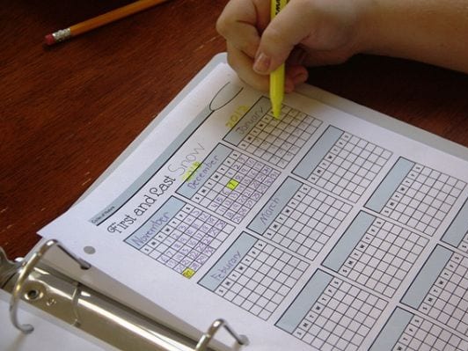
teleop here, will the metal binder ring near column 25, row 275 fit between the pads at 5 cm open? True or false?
True
